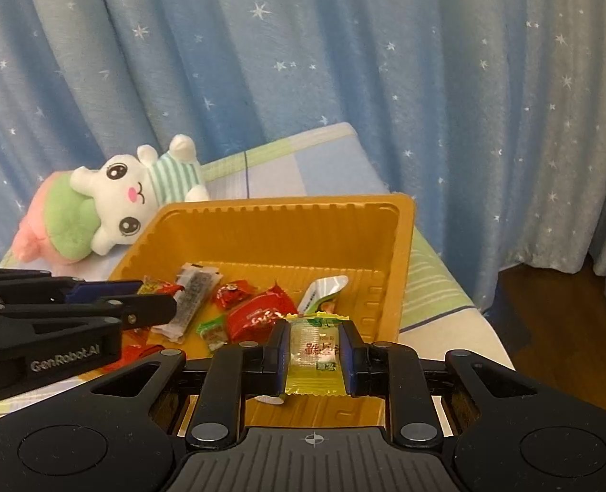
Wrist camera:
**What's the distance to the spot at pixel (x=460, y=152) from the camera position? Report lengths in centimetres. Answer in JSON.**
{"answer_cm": 72.7}

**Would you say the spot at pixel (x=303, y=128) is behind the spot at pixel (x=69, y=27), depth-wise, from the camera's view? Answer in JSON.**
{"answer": true}

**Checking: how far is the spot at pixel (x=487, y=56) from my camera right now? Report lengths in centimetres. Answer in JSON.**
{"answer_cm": 51.7}

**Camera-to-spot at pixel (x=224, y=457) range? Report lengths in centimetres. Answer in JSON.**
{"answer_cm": 5.1}

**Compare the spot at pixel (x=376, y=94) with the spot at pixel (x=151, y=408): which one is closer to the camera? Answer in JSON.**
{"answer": "spot at pixel (x=151, y=408)"}

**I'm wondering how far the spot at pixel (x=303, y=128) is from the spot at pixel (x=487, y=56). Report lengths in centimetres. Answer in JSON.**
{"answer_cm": 37.0}

